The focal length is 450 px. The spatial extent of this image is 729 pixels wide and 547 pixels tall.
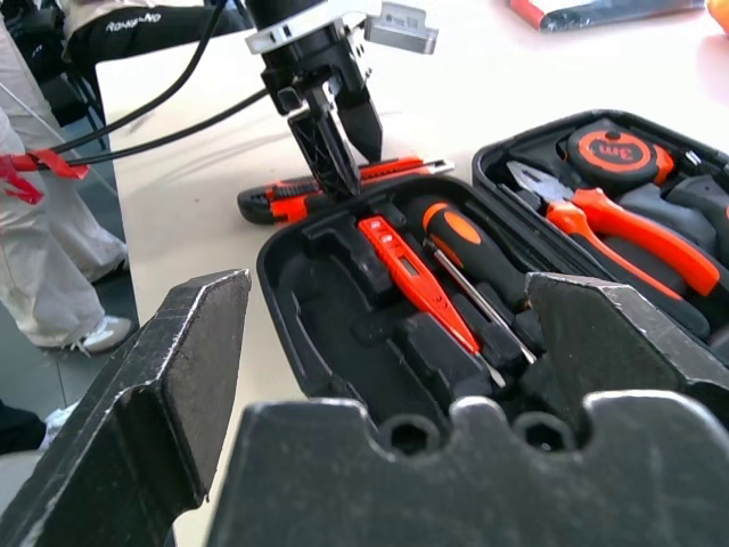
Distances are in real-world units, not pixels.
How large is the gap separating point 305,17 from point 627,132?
0.699 ft

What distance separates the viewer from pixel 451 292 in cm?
22.7

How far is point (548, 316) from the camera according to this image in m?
0.09

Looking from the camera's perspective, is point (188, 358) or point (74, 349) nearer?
point (188, 358)

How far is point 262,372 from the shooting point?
222 millimetres

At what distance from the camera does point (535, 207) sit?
249mm

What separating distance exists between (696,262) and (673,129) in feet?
0.42

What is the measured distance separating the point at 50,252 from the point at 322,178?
96.4cm

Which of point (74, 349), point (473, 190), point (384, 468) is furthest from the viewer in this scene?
point (74, 349)

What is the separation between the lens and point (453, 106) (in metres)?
0.36

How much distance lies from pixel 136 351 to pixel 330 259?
0.19m

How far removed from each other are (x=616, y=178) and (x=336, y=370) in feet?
0.64

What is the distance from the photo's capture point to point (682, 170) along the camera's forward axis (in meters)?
0.27

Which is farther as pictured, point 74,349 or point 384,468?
point 74,349

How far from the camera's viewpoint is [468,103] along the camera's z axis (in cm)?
35.8

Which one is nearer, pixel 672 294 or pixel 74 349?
pixel 672 294

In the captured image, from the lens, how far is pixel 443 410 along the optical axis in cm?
19.4

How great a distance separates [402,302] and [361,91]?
136 mm

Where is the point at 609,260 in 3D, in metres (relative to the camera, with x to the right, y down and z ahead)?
(0.120, -0.005, 0.216)

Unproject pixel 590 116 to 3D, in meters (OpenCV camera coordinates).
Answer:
(0.155, -0.104, 0.301)

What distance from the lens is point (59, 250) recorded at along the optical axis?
1.01m

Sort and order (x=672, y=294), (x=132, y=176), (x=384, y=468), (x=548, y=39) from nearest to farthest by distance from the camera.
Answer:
(x=384, y=468)
(x=672, y=294)
(x=132, y=176)
(x=548, y=39)

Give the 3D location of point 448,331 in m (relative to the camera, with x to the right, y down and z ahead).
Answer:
(0.040, 0.027, 0.205)
